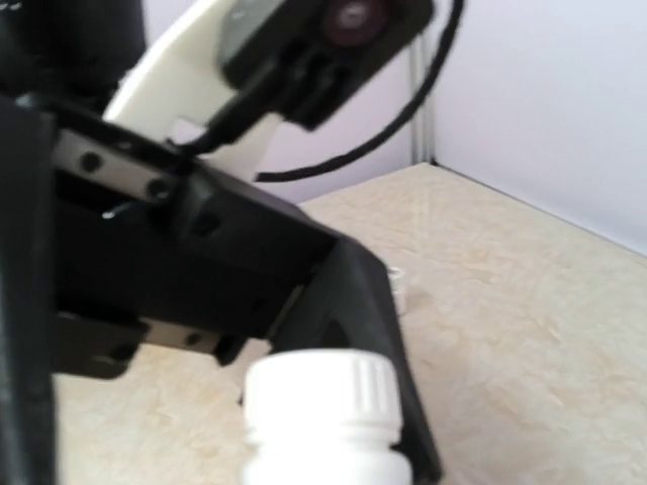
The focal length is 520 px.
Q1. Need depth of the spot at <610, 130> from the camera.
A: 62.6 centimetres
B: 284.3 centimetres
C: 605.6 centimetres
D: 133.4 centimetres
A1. A

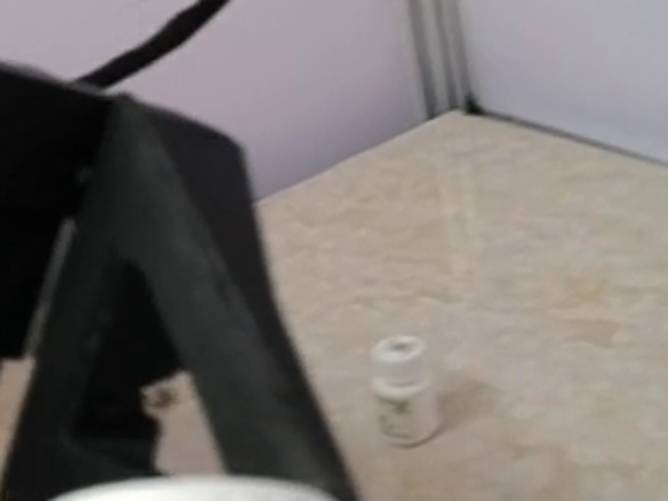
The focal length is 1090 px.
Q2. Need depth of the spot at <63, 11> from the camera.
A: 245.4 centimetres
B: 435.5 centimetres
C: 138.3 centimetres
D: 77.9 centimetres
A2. D

